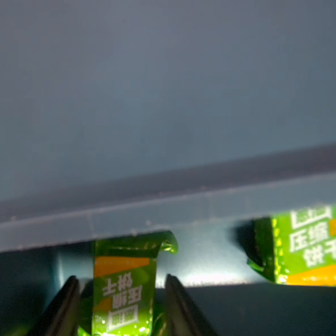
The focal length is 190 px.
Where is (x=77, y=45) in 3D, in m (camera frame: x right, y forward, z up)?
(-0.022, 0.043, 0.027)

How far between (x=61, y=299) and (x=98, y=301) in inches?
0.68

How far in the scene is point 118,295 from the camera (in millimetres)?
79

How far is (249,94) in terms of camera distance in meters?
0.049

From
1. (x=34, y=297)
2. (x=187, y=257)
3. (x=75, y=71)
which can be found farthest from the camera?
(x=187, y=257)

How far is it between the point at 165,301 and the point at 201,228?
0.041m

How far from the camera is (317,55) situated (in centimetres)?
5.1

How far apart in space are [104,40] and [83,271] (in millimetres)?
108

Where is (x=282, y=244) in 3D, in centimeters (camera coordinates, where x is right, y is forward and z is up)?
(4.7, 9.4, -3.1)

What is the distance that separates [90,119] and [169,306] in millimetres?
88

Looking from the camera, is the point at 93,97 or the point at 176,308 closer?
the point at 93,97

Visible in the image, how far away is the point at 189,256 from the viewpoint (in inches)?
4.40

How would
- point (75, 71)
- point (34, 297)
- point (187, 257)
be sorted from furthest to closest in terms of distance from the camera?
point (187, 257), point (34, 297), point (75, 71)

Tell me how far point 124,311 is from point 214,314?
6.4 centimetres

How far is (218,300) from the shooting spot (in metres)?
0.119

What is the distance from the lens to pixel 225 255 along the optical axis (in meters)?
0.118

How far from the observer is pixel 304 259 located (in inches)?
3.76

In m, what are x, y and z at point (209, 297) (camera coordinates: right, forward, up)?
(0.023, 0.118, -0.072)

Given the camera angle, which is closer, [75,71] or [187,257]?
[75,71]

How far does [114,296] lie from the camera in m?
0.079

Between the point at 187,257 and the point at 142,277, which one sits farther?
the point at 187,257

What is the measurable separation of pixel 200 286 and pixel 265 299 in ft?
0.125

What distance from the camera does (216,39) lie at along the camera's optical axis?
0.048m
